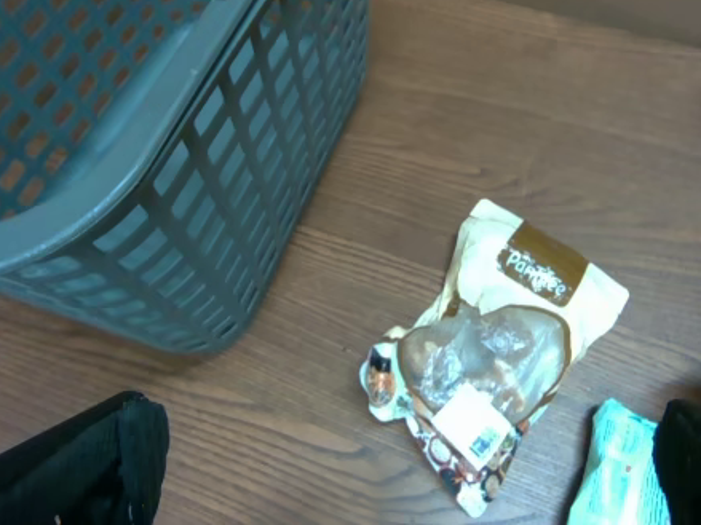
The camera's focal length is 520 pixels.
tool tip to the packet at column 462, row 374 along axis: 9.1 inches.
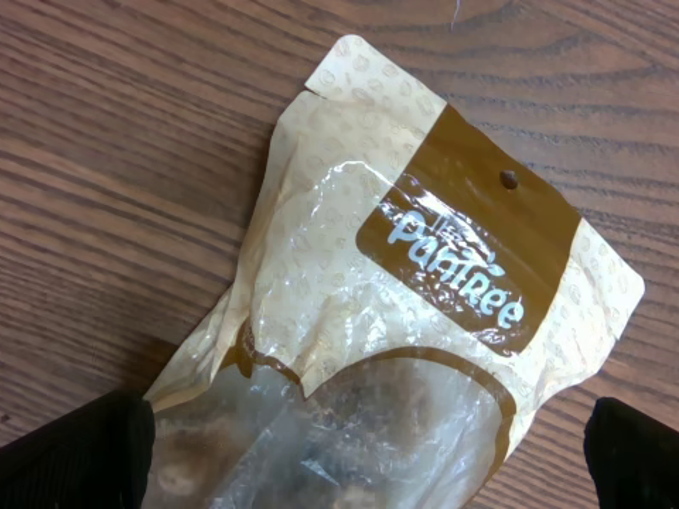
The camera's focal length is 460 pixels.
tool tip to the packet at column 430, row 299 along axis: 2.4 inches.
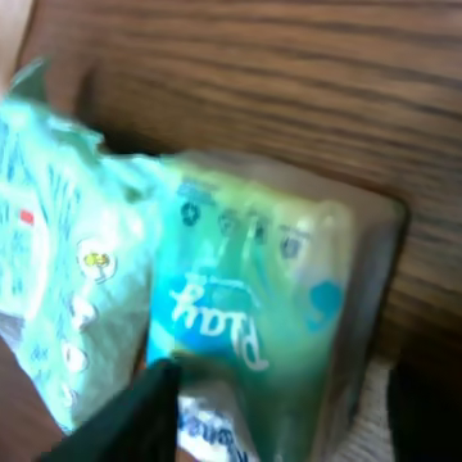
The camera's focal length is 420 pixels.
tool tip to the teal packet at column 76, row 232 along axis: 1.0 inches.
